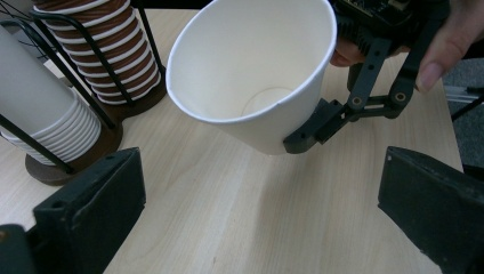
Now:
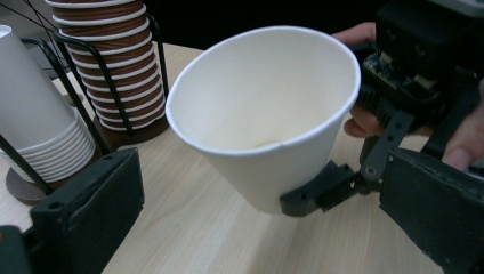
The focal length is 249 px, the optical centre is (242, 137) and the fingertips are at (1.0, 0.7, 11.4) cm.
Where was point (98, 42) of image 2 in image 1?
[78, 14]
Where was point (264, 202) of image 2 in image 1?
[270, 147]
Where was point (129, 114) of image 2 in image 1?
[126, 86]
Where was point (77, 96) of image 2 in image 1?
[73, 76]
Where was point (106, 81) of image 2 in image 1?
[96, 55]
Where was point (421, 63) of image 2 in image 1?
out of view
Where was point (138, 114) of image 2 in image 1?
[135, 84]
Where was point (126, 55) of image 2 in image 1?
[109, 23]
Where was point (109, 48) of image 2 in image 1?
[90, 19]
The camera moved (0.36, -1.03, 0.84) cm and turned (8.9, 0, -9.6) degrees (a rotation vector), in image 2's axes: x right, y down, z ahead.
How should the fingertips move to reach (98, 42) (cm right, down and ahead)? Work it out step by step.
Match in image 1: (78, 14)
Lens distortion: small
Corrected for the turn = (78, 14) rotated by (-8.9, 0, 9.6) degrees = (107, 36)
Disparity in x = 107 - 98 = 9 px, too small to triangulate
Estimated depth ≈ 23.5 cm
Right of the camera = (x - centre x) · depth / focal length = (98 - 242) · 23.5 / 249 = -13.6 cm
Down from the camera = (y - centre y) · depth / focal length = (42 - 137) · 23.5 / 249 = -9.0 cm
From the fingertips = (right, down, depth) - fingertips = (-13.6, -9.0, 23.5) - (1.0, 0.7, 11.4) = (-14.6, -9.7, 12.1) cm
If I closed now, would that point be between the fingertips? no
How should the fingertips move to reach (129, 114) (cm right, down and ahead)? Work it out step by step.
Match in image 1: (126, 86)
Lens distortion: small
Corrected for the turn = (126, 86) rotated by (-8.9, 0, 9.6) degrees = (136, 107)
Disparity in x = 136 - 129 = 7 px, too small to triangulate
Estimated depth ≈ 29.0 cm
Right of the camera = (x - centre x) · depth / focal length = (129 - 242) · 29.0 / 249 = -13.2 cm
Down from the camera = (y - centre y) · depth / focal length = (114 - 137) · 29.0 / 249 = -2.7 cm
From the fingertips = (right, down, depth) - fingertips = (-13.2, -2.7, 29.0) - (1.0, 0.7, 11.4) = (-14.2, -3.4, 17.6) cm
If I closed now, would that point be between the fingertips? no
